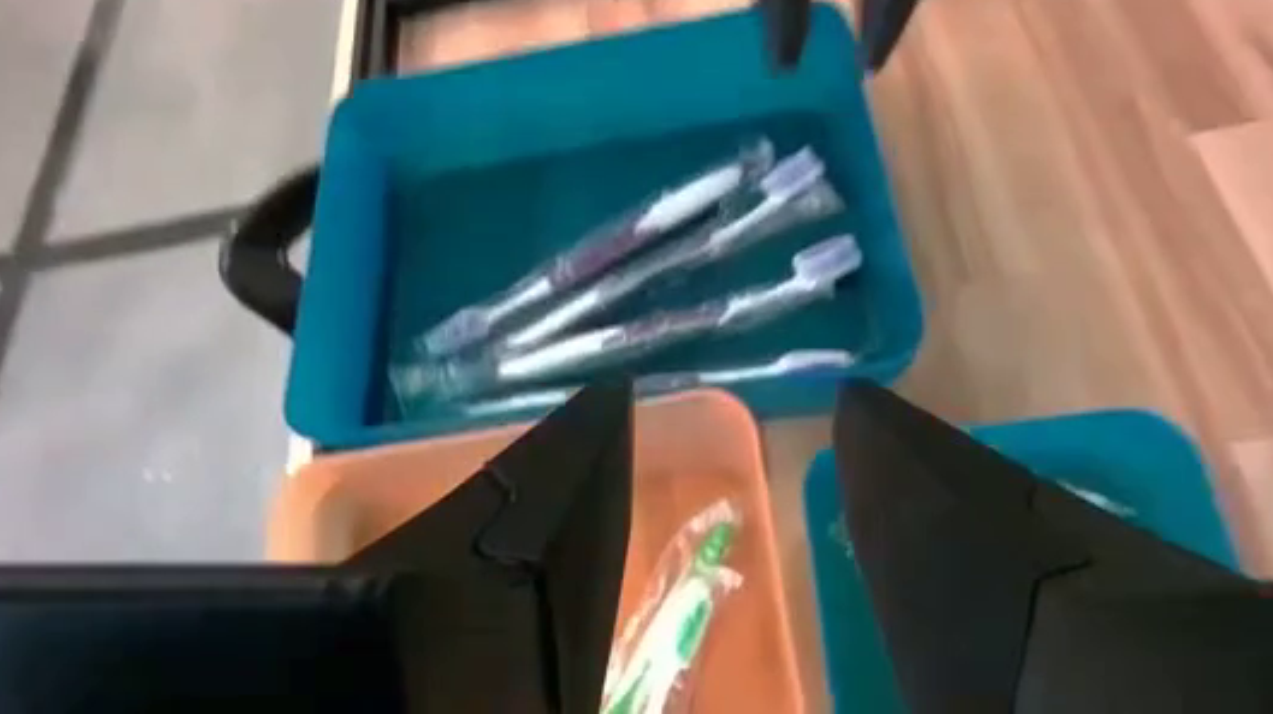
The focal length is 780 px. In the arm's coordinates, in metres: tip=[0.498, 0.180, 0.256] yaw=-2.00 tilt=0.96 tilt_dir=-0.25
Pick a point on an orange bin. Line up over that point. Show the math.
Orange bin: at (354, 494)
Spot straight below the gripper: (829, 633)
Error right in the image ≈ -0.187 m
Error up in the image ≈ 0.063 m
Image right, in the arm's axes = (cos(yaw), sin(yaw)) = (cos(-2.00), sin(-2.00)) = (-0.416, -0.909)
Image up, in the arm's axes = (-sin(yaw), cos(yaw)) = (0.909, -0.416)
Move = error right × image right + error up × image up = -0.187 × (-0.416, -0.909) + 0.063 × (0.909, -0.416) = (0.135, 0.144) m
Target = tip + move = (0.498, 0.180) + (0.135, 0.144) = (0.633, 0.324) m
Length of the move = √(0.135² + 0.144²) = 0.197 m
Lined up before the move (within 0.02 m)? 0.197 ≥ 0.02, so no
